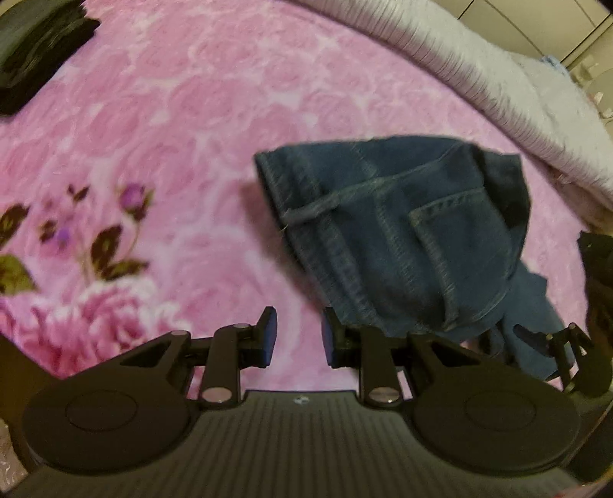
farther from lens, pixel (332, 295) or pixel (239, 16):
pixel (239, 16)
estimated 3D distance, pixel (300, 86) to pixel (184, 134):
21.8 cm
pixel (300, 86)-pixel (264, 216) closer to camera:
pixel (264, 216)
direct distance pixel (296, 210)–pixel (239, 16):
51.0 cm
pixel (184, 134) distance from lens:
31.8 cm
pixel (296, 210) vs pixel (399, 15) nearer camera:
pixel (296, 210)
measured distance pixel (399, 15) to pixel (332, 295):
67.5 cm
